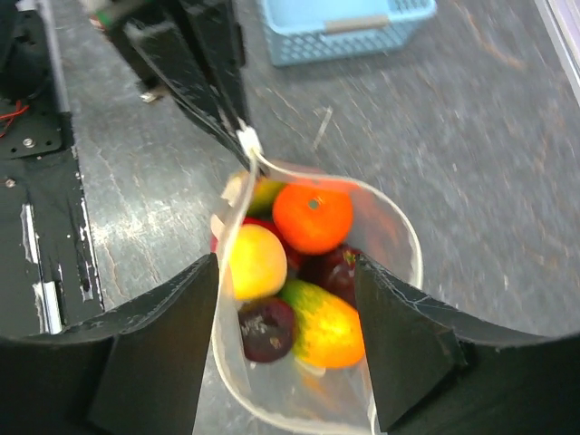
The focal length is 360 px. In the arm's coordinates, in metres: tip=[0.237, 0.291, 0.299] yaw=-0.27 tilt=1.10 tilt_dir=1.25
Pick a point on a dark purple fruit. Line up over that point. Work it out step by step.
Dark purple fruit: pixel (266, 319)
Going straight down, the gripper lands at: (269, 274)
Gap right in the image ≈ -0.002 m
Gap up in the image ≈ -0.034 m
Image right, in the arm's axes = (cos(yaw), sin(yaw)) = (cos(-0.27), sin(-0.27)) = (0.964, -0.267)
Image up, in the arm's axes = (-sin(yaw), cos(yaw)) = (0.267, 0.964)
Move = gap right × image right + gap up × image up = -0.002 × (0.964, -0.267) + (-0.034) × (0.267, 0.964) = (-0.011, -0.032) m
Target = tip + move = (0.237, 0.291) + (-0.011, -0.032) = (0.226, 0.259) m
Length of the move = √((-0.011)² + (-0.032)²) = 0.034 m
Lined up already (within 0.02 m)? 0.034 ≥ 0.02, so no
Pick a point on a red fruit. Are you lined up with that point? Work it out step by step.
Red fruit: pixel (329, 271)
Going straight down, the gripper lands at: (269, 274)
Gap right in the image ≈ 0.065 m
Gap up in the image ≈ 0.008 m
Image right, in the arm's axes = (cos(yaw), sin(yaw)) = (cos(-0.27), sin(-0.27)) = (0.964, -0.267)
Image up, in the arm's axes = (-sin(yaw), cos(yaw)) = (0.267, 0.964)
Move = gap right × image right + gap up × image up = 0.065 × (0.964, -0.267) + 0.008 × (0.267, 0.964) = (0.065, -0.010) m
Target = tip + move = (0.237, 0.291) + (0.065, -0.010) = (0.302, 0.281) m
Length of the move = √(0.065² + (-0.010)²) = 0.066 m
Lined up (within 0.02 m)? 0.066 ≥ 0.02, so no
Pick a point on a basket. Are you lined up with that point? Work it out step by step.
Basket: pixel (306, 31)
Going straight down, the gripper lands at: (269, 274)
Gap right in the image ≈ 0.042 m
Gap up in the image ≈ 0.278 m
Image right, in the arm's axes = (cos(yaw), sin(yaw)) = (cos(-0.27), sin(-0.27)) = (0.964, -0.267)
Image up, in the arm's axes = (-sin(yaw), cos(yaw)) = (0.267, 0.964)
Move = gap right × image right + gap up × image up = 0.042 × (0.964, -0.267) + 0.278 × (0.267, 0.964) = (0.115, 0.257) m
Target = tip + move = (0.237, 0.291) + (0.115, 0.257) = (0.352, 0.548) m
Length of the move = √(0.115² + 0.257²) = 0.282 m
Lined up (within 0.02 m)? 0.282 ≥ 0.02, so no
